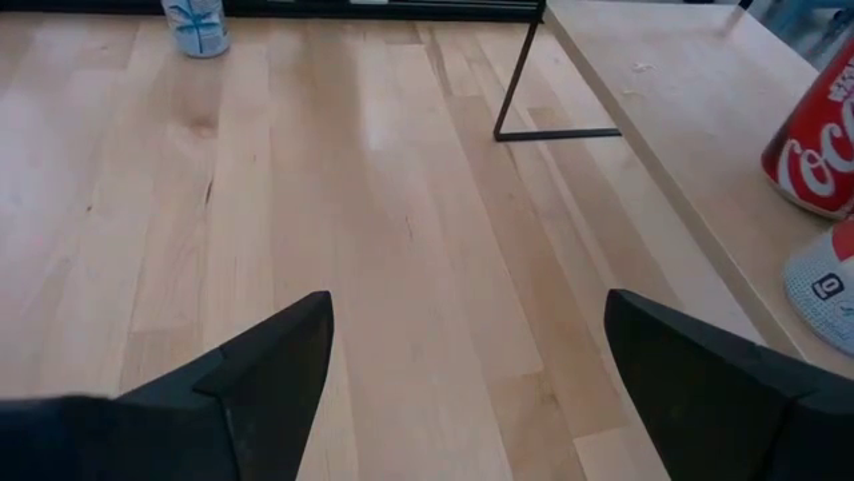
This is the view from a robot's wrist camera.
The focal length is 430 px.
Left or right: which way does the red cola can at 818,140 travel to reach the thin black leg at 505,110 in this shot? Left
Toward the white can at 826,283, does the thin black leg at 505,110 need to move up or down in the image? Down
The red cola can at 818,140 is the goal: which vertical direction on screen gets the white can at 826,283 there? Up
